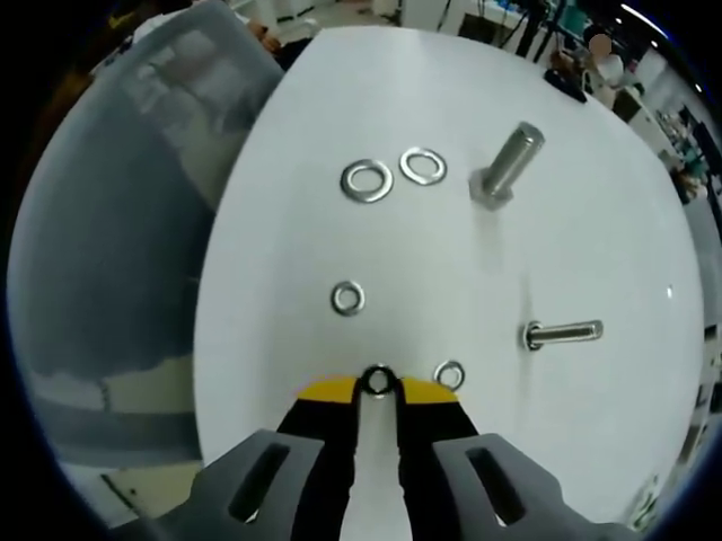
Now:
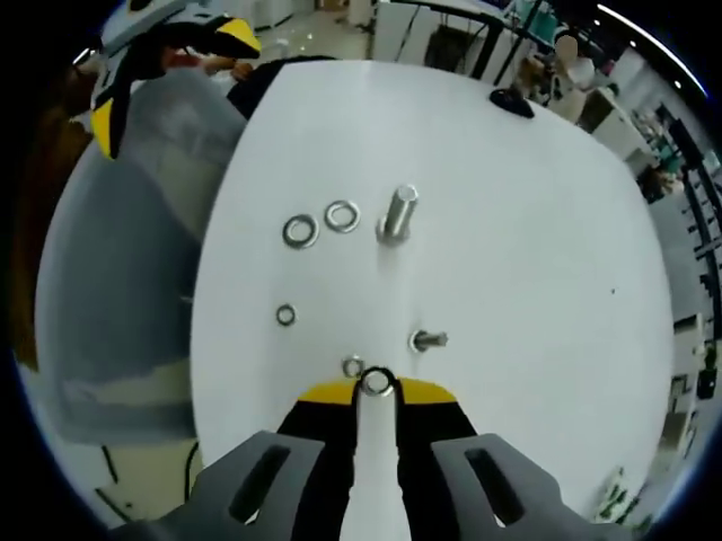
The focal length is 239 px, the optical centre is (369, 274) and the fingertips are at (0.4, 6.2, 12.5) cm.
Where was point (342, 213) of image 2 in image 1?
[423, 162]
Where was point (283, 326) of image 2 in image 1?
[339, 313]
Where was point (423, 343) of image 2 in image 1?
[537, 338]
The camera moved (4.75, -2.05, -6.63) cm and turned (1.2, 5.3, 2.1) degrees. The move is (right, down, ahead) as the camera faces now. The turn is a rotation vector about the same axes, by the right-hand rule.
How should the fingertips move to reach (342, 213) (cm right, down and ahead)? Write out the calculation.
Match in image 1: (423, 162)
Lens distortion: too large to triangulate
Estimated depth ≈ 23.2 cm
Right of the camera ≈ -2.7 cm
Down from the camera ≈ -6.1 cm
From the fingertips = (right, down, depth) − fingertips = (-2.7, -6.1, 23.2) − (0.4, 6.2, 12.5) = (-3.1, -12.3, 10.7) cm
Would closing now pinch that exact spot? no
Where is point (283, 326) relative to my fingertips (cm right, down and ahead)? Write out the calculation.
Match in image 1: (339, 313)
Lens distortion: too large to triangulate
Estimated depth ≈ 19.7 cm
Right of the camera ≈ -7.5 cm
Down from the camera ≈ 4.5 cm
From the fingertips = (right, down, depth) − fingertips = (-7.5, 4.5, 19.7) − (0.4, 6.2, 12.5) = (-7.9, -1.7, 7.2) cm
Would closing now pinch that exact spot? no
